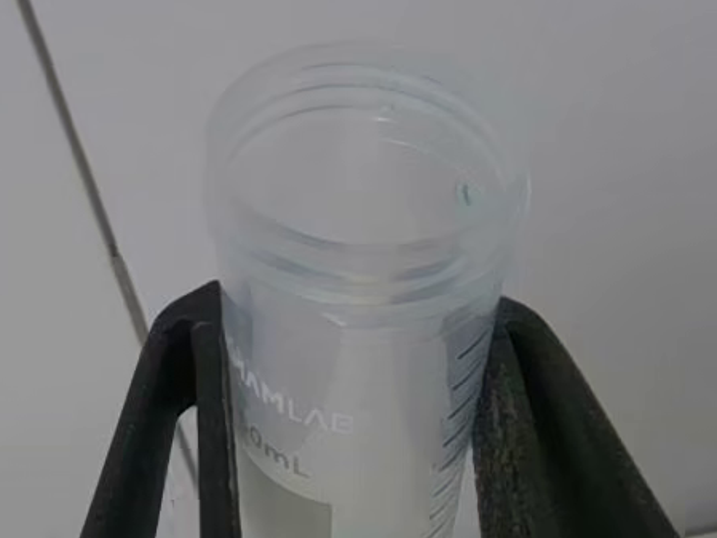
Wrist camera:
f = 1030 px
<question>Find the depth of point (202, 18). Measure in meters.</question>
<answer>0.325 m</answer>
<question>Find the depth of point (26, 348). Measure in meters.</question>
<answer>0.382 m</answer>
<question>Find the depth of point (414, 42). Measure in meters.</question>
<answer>0.338 m</answer>
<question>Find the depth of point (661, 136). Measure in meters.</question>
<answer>0.368 m</answer>
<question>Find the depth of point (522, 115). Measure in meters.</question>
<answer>0.358 m</answer>
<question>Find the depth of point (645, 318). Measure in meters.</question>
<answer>0.413 m</answer>
